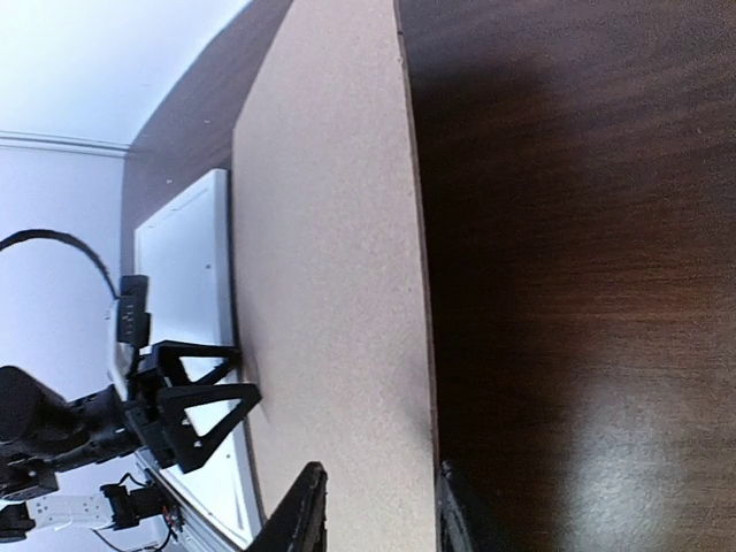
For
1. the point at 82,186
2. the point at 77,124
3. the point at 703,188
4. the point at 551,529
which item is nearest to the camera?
the point at 703,188

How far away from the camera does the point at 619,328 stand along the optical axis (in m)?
0.153

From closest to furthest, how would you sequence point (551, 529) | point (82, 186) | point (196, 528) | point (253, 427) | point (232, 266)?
point (551, 529), point (253, 427), point (232, 266), point (196, 528), point (82, 186)

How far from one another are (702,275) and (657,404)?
6.1 cm

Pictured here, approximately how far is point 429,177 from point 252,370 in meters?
0.211

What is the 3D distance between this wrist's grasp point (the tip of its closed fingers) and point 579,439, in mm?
125

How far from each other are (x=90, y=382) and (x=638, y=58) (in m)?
1.024

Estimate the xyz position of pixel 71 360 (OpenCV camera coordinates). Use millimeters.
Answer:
(-678, 195, 679)

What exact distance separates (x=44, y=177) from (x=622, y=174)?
40.79 inches

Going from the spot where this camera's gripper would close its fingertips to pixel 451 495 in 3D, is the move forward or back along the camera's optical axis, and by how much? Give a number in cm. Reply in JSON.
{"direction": "back", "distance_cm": 1.8}

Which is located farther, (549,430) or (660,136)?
(549,430)

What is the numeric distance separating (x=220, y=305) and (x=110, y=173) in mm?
728

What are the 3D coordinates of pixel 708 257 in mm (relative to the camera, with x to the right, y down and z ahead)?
(145, -7, 125)

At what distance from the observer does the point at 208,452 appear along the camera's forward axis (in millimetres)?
254

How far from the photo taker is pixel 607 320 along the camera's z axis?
0.514 ft

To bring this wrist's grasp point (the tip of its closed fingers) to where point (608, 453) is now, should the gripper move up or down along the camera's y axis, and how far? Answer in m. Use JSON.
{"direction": "down", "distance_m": 0.032}

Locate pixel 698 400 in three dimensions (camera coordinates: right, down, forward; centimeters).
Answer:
(14.4, 5.6, 12.5)

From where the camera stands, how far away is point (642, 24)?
0.135 meters

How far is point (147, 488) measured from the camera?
603 millimetres

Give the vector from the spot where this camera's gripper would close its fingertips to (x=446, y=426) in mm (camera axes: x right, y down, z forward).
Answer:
(41, 34, 122)

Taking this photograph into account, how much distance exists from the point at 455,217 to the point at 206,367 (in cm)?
28.1

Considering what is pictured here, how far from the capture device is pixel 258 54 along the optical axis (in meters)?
0.361

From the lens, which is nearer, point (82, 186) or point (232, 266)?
point (232, 266)

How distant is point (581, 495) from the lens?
15.7 cm

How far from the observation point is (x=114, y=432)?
0.802 feet

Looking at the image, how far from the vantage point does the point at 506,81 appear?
18.8 cm
